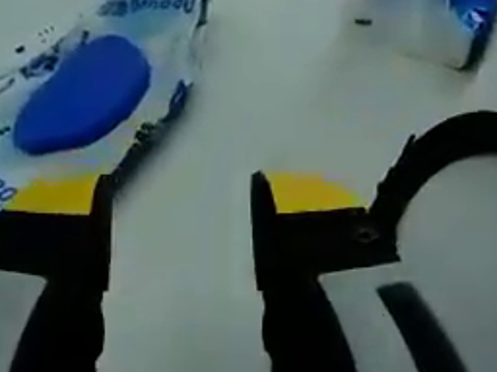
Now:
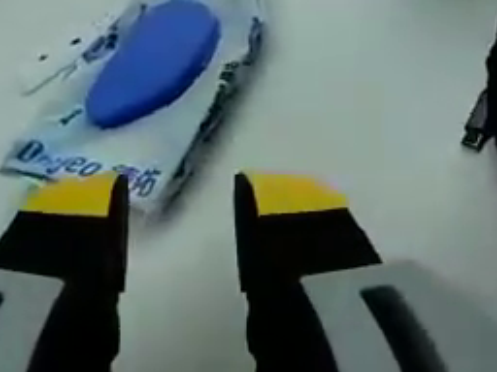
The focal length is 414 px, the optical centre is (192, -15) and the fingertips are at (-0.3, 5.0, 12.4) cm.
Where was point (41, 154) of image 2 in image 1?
out of view
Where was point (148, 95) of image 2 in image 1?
[71, 130]
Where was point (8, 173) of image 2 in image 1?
out of view
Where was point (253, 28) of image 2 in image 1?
[177, 91]
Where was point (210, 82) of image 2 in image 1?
[127, 135]
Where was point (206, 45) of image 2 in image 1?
[134, 92]
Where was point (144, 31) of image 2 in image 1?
[81, 62]
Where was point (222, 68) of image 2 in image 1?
[139, 126]
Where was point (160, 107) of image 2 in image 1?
[79, 146]
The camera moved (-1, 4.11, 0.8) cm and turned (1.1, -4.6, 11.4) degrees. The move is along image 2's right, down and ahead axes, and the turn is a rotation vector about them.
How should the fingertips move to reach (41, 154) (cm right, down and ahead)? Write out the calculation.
Match in image 1: out of view, so can't triangulate
Depth by eye ≈ 19.7 cm
Right of the camera ≈ -8.0 cm
Down from the camera ≈ 9.0 cm
From the fingertips = (right, down, depth) − fingertips = (-8.0, 9.0, 19.7) − (-0.3, 5.0, 12.4) = (-7.7, 4.0, 7.3) cm
Would the fingertips close on that exact spot? no
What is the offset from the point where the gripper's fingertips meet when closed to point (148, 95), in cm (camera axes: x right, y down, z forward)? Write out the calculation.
Match in image 1: (71, 130)
Lens distortion: too large to triangulate
Depth by eye ≈ 21.2 cm
Right of the camera ≈ -2.3 cm
Down from the camera ≈ 5.8 cm
From the fingertips = (right, down, depth) − fingertips = (-2.3, 5.8, 21.2) − (-0.3, 5.0, 12.4) = (-2.0, 0.8, 8.8) cm
Would the fingertips close on that exact spot? no
